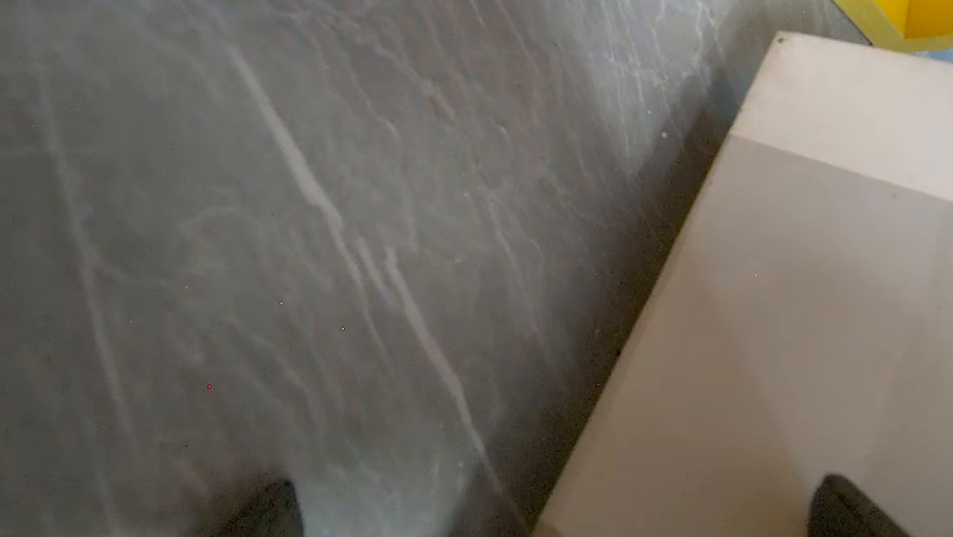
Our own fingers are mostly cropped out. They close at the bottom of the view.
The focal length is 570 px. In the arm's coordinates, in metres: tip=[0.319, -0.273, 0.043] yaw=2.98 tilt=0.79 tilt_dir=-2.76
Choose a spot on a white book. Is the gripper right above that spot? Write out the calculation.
White book: at (907, 263)
Where the gripper would land: (453, 441)
Offset right in the picture ≈ 0.065 m
Offset up in the picture ≈ 0.036 m
Picture right, in the arm's axes = (cos(yaw), sin(yaw)) = (cos(2.98), sin(2.98)) = (-0.987, 0.161)
Picture up, in the arm's axes = (-sin(yaw), cos(yaw)) = (-0.161, -0.987)
Move = offset right × picture right + offset up × picture up = 0.065 × (-0.987, 0.161) + 0.036 × (-0.161, -0.987) = (-0.070, -0.025) m
Target = tip + move = (0.319, -0.273) + (-0.070, -0.025) = (0.249, -0.298) m
Distance to move = √((-0.070)² + (-0.025)²) = 0.074 m
Lined up (within 0.02 m)? 0.074 ≥ 0.02, so no
